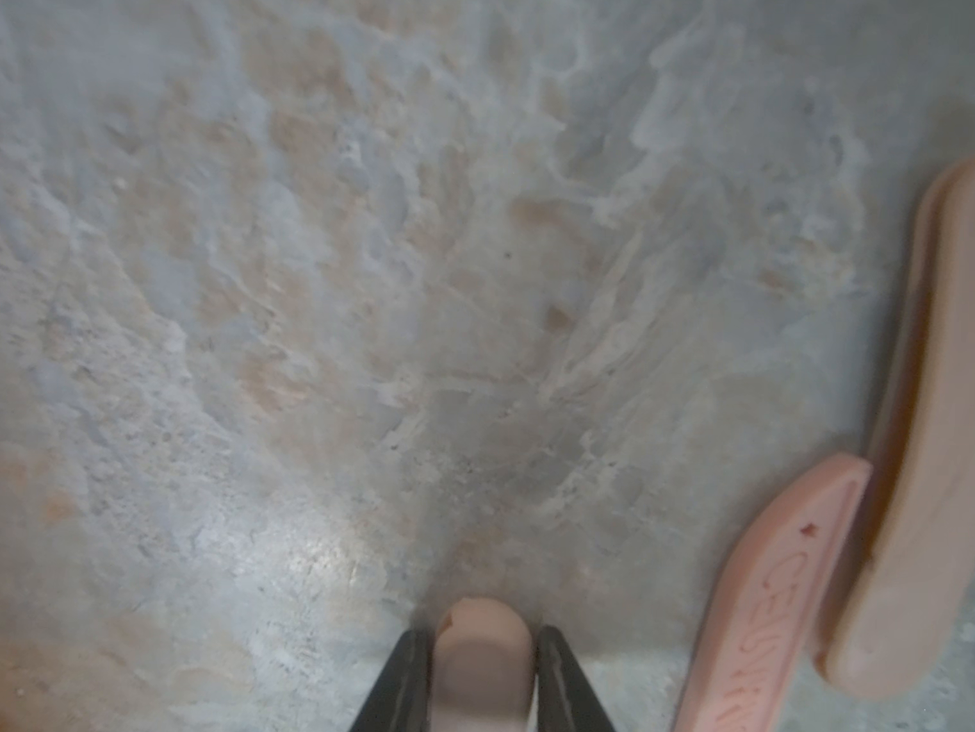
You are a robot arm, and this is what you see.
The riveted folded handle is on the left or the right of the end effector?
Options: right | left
right
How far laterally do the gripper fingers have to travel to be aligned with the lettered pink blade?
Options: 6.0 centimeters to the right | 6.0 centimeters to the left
6.0 centimeters to the right
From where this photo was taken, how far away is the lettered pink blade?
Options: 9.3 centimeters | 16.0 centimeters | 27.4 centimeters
9.3 centimeters
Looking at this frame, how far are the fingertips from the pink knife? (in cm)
0.9 centimeters
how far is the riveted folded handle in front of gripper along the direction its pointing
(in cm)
0.5 centimeters
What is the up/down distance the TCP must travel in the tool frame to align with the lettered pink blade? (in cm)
0.4 centimeters up
